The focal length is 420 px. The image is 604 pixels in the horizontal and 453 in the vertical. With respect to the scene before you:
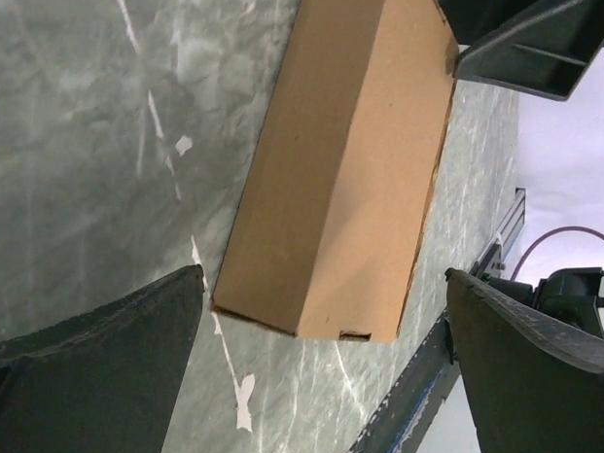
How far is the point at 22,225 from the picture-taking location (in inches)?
5.18

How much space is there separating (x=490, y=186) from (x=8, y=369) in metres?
0.553

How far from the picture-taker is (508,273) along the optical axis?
67.3 centimetres

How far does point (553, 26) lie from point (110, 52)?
224mm

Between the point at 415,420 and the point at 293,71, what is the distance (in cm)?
36.3

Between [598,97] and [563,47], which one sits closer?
[563,47]

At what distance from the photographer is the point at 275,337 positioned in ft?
0.755

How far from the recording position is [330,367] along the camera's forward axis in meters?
0.279

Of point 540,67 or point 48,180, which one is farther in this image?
point 540,67

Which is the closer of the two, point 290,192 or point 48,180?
point 48,180

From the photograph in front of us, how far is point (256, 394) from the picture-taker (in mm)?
224

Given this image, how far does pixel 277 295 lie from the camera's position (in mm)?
170

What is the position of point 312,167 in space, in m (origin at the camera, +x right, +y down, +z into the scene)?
(0.005, -0.024, 0.174)

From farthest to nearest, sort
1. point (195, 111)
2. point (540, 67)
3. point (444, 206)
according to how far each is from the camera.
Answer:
point (444, 206), point (540, 67), point (195, 111)

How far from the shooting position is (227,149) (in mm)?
187

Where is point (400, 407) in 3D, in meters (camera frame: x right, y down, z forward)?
(0.092, 0.170, 0.385)

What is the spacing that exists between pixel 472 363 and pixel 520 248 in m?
0.726

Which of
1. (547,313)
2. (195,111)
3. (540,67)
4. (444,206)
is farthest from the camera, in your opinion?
(547,313)

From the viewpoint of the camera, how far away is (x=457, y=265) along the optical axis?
46.4 cm

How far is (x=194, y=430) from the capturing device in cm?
19.4

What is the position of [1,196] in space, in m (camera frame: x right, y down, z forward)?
(-0.085, -0.008, 0.127)

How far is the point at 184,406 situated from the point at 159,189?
96 millimetres

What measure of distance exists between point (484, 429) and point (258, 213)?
0.392 feet
